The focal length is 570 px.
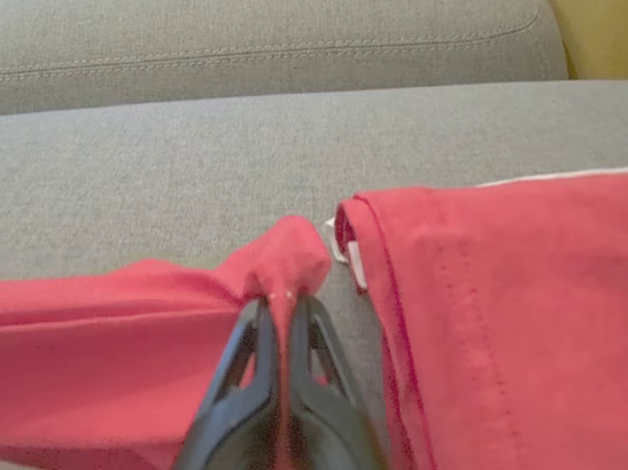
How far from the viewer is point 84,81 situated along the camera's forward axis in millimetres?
436

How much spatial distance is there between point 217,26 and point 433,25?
0.530 feet

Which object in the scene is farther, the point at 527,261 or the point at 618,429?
the point at 527,261

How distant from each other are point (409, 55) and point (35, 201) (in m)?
0.294

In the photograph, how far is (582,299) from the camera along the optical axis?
0.127 metres

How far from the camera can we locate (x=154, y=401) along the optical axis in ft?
0.412

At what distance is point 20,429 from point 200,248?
9.2 centimetres

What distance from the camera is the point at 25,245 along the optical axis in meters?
0.210

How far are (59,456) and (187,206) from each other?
0.370ft

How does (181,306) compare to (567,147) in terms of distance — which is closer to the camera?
(181,306)

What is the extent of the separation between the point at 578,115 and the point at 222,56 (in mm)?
257

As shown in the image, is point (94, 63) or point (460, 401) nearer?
point (460, 401)

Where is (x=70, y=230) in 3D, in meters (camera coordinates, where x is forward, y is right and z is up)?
(0.216, -0.095, 0.002)

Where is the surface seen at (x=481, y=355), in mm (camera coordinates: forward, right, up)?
(120, 35, -26)

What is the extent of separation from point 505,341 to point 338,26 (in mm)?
359

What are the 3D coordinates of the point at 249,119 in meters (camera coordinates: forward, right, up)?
(0.284, -0.032, 0.057)

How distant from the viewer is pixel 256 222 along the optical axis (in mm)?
214

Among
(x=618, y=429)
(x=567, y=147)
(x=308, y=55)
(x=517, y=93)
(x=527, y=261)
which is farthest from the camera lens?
(x=308, y=55)

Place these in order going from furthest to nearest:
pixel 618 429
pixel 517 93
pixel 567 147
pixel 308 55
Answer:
pixel 308 55
pixel 517 93
pixel 567 147
pixel 618 429

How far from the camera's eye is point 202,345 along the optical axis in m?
0.127

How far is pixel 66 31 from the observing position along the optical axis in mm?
448

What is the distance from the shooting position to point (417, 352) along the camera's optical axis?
12.0 cm

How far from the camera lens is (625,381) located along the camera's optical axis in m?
0.115
